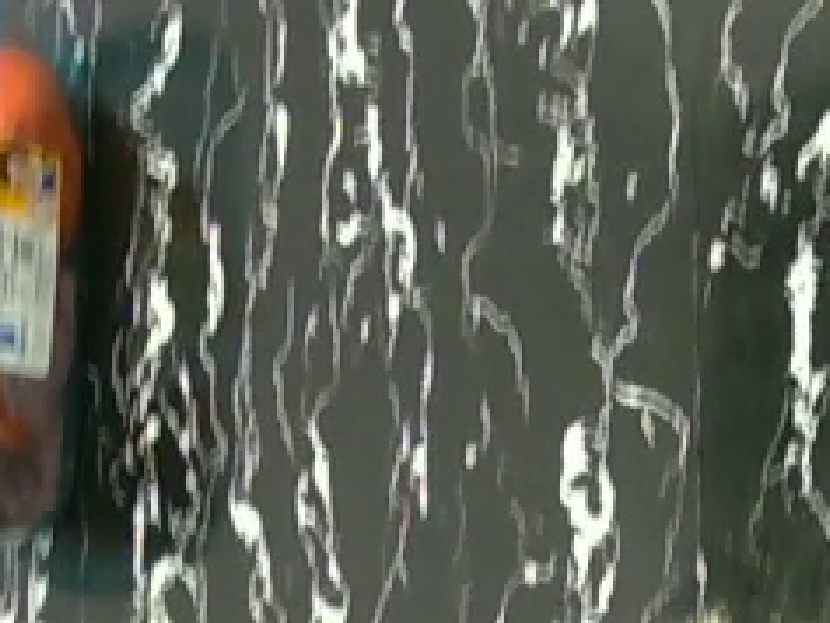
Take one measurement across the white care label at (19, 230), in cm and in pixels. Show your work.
True size ≈ 12.5 cm
Edges: (13, 372), (24, 148)
Size in the image = √((24 − 13)² + (372 − 148)²) = 224 px
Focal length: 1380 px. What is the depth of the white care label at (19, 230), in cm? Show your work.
Distance = focal length × true size ÷ size in the image = 1380 × 12.5 ÷ 224 = 77.0 cm
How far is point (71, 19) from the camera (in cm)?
82.5
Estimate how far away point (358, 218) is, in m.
0.62
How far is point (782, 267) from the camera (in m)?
0.46
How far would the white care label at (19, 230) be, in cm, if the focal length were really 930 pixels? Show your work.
Distance = focal length × true size ÷ size in the image = 930 × 12.5 ÷ 224 = 51.9 cm
